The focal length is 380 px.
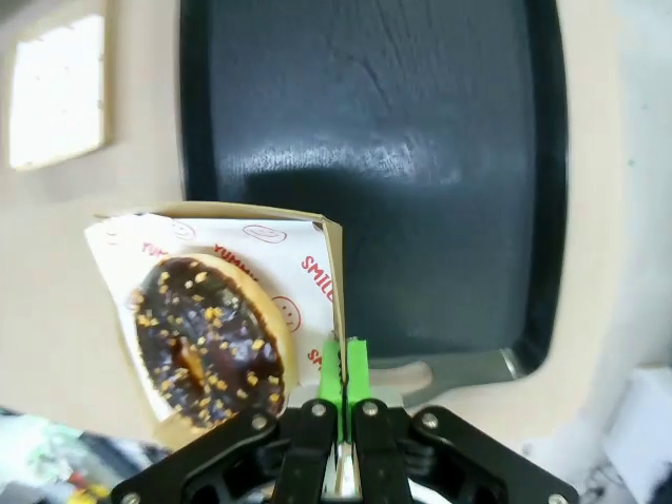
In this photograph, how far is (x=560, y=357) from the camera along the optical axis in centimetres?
32.3

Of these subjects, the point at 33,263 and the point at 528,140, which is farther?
the point at 33,263

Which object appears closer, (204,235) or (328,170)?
(204,235)

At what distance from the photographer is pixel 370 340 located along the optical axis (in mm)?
314

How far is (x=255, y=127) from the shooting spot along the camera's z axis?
0.893 ft

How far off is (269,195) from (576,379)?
35.3 cm

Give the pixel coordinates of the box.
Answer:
(253, 213)

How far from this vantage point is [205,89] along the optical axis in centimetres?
26.3

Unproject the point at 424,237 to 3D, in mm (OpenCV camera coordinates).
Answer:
(68, -11, 289)

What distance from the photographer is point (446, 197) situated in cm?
28.1

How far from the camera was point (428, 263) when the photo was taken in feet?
0.967

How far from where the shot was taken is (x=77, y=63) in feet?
0.864

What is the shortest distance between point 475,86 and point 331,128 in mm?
114

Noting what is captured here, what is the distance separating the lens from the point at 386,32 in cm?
25.0

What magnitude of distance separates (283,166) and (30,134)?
27.2cm

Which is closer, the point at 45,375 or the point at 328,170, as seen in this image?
the point at 328,170

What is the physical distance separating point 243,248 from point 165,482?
9.3cm

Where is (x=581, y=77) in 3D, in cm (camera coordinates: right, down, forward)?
(20.7, -14.9, 25.2)
